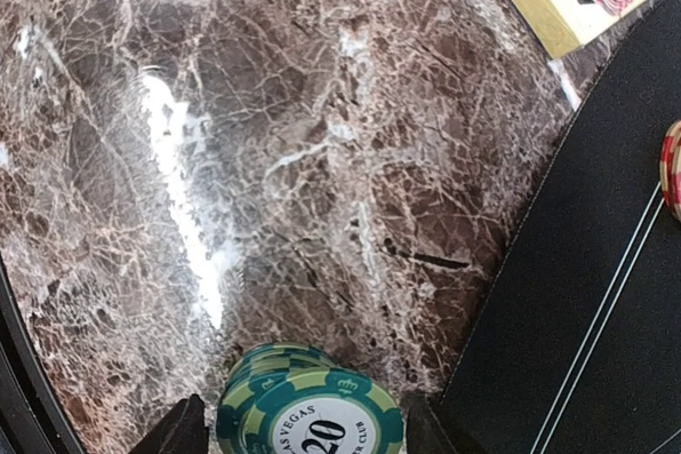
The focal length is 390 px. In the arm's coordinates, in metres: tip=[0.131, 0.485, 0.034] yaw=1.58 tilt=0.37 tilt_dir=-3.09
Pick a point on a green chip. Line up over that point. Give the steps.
Green chip: pixel (322, 431)
Going straight down, the gripper lands at: (307, 419)
Error right in the image ≈ 0.004 m
Error up in the image ≈ 0.002 m
Image right, in the arm's axes = (cos(yaw), sin(yaw)) = (cos(1.58), sin(1.58)) = (-0.009, 1.000)
Image up, in the arm's axes = (-sin(yaw), cos(yaw)) = (-1.000, -0.009)
Move = error right × image right + error up × image up = 0.004 × (-0.009, 1.000) + 0.002 × (-1.000, -0.009) = (-0.002, 0.004) m
Target = tip + move = (0.131, 0.485) + (-0.002, 0.004) = (0.129, 0.489) m
Length of the move = √((-0.002)² + 0.004²) = 0.004 m
Lined up before moving (within 0.02 m)? 0.004 < 0.02, so yes
